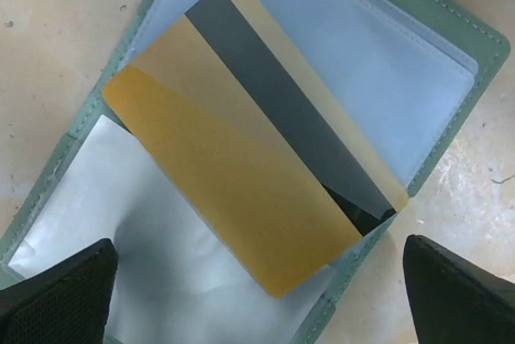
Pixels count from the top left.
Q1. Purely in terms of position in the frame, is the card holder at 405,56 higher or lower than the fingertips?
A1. Higher.

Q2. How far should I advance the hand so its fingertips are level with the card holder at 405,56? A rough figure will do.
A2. Approx. 2 inches.

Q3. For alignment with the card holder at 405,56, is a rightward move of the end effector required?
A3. yes

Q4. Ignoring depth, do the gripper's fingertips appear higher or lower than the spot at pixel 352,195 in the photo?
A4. Lower.

